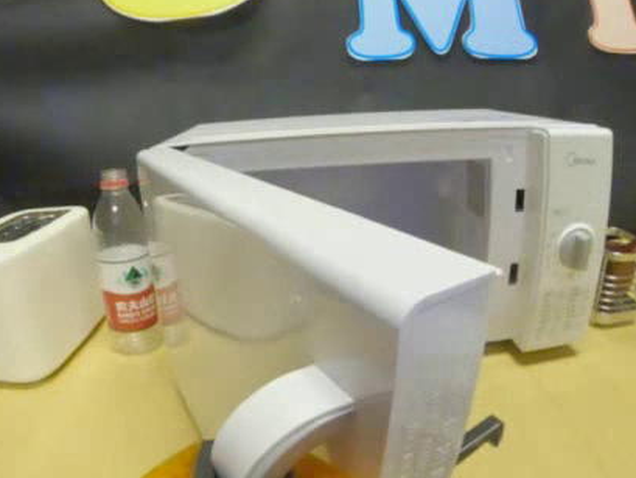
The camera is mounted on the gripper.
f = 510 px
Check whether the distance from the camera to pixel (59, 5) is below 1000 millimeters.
Yes
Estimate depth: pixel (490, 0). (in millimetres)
793 millimeters
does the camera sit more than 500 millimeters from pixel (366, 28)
Yes
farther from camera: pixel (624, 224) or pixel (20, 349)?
Pixel (624, 224)
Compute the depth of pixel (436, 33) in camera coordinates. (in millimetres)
801 millimeters
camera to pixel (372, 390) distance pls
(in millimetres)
120 millimeters
